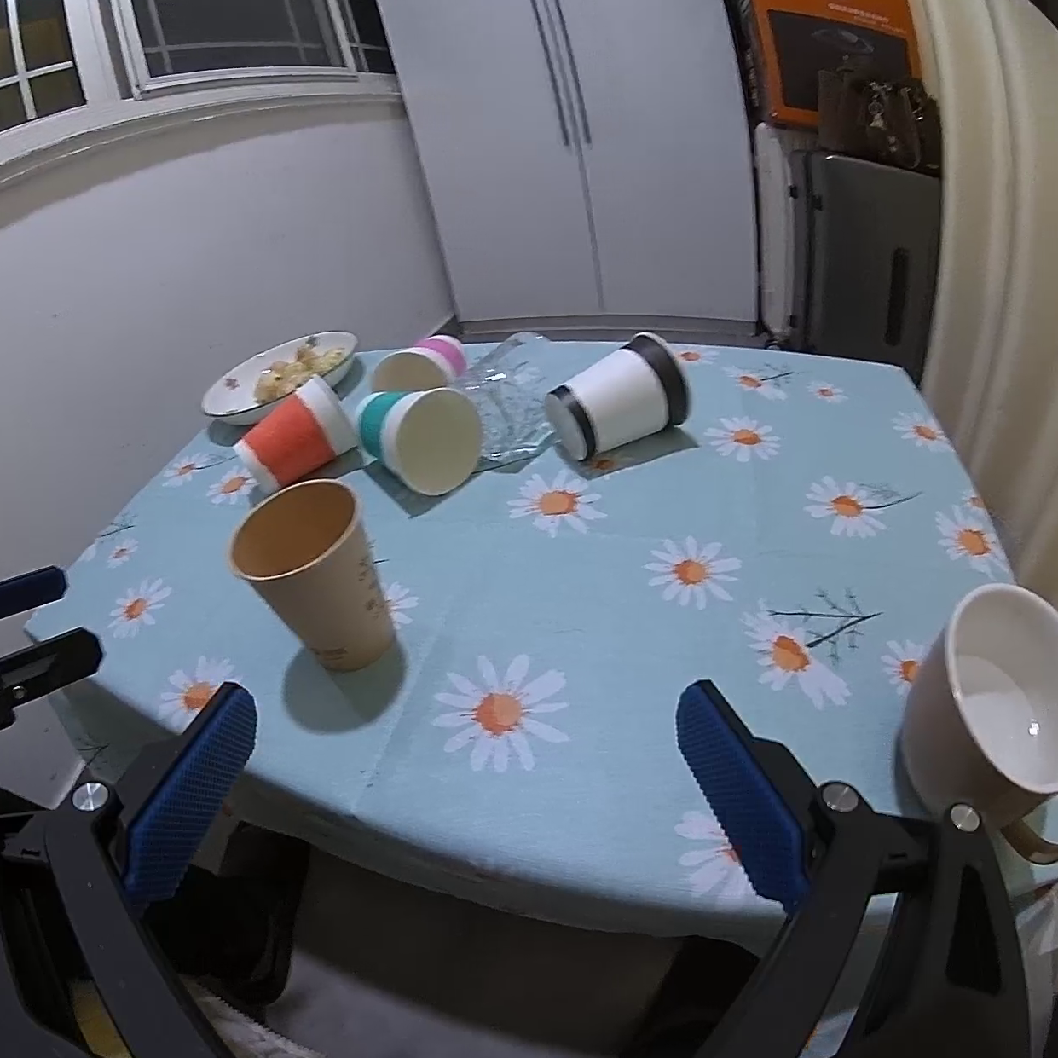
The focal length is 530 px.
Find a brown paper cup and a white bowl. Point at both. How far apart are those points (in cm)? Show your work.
Brown paper cup: pixel (300, 546), depth ≈ 27.8 cm
White bowl: pixel (229, 400), depth ≈ 60.5 cm
Gap across the image ≈ 28.0 cm
Depth gap = 60.5 - 27.8 = 32.7 cm
Distance = √(gap across the image² + depth gap²) = √(28.0² + 32.7²) = 43.0 cm
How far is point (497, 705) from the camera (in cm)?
24.7
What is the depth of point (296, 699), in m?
0.27
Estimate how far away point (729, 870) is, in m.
0.16
